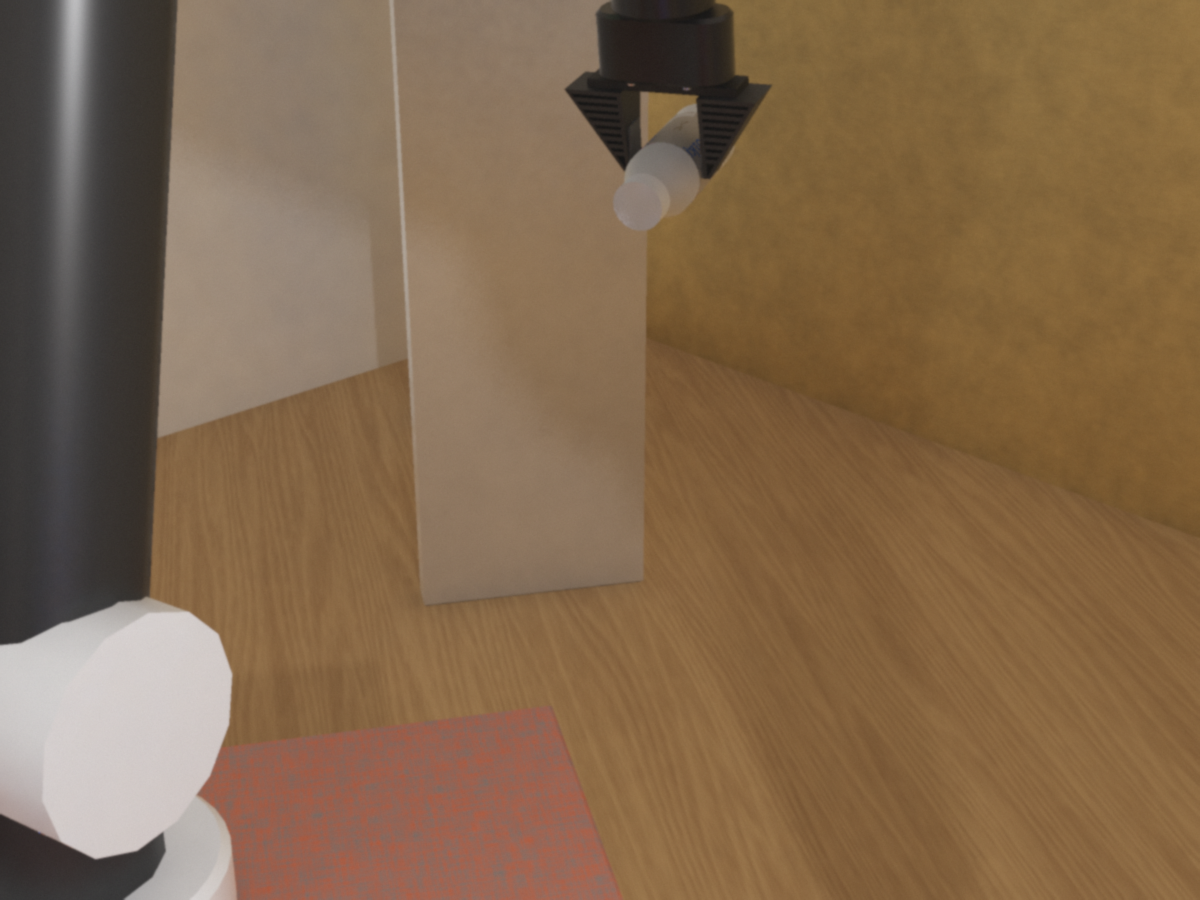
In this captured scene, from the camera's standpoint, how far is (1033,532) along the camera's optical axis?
266.0 cm

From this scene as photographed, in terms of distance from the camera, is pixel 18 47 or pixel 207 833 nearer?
pixel 18 47

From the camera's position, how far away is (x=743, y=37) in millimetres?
3028

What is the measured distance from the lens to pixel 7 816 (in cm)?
62.9

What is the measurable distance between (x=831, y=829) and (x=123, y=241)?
153.4cm

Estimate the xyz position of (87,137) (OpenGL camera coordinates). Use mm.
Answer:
(-176, 107, -579)

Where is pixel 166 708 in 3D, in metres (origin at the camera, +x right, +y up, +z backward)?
(-0.167, -0.099, -0.647)

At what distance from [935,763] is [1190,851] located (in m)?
0.31

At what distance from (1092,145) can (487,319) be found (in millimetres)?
996

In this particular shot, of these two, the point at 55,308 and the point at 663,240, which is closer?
the point at 55,308

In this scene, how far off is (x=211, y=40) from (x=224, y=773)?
7.359ft

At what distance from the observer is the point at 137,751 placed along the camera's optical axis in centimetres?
63.8

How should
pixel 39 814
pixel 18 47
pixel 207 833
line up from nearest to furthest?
pixel 18 47
pixel 39 814
pixel 207 833

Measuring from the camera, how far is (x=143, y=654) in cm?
62.9

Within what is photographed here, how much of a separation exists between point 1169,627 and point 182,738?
199.2cm

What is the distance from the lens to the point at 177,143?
2848mm

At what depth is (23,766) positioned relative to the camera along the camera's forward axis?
604 mm

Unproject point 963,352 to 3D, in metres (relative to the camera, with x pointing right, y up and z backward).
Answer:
(0.620, 0.166, -2.872)

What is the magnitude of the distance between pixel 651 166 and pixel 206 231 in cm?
210.6

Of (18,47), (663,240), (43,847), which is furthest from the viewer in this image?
(663,240)

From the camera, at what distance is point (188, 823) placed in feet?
2.36

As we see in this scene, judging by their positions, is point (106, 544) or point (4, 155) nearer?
point (4, 155)

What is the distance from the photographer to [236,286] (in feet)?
9.90
